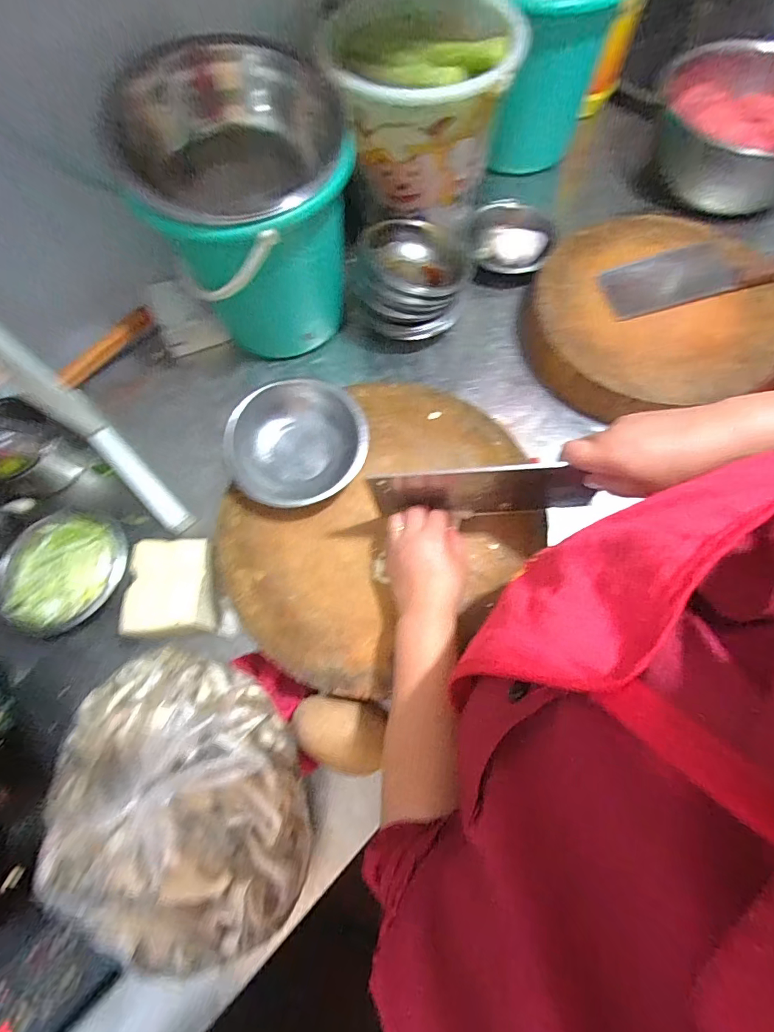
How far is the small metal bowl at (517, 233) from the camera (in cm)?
78.7
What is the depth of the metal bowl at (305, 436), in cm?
53.7
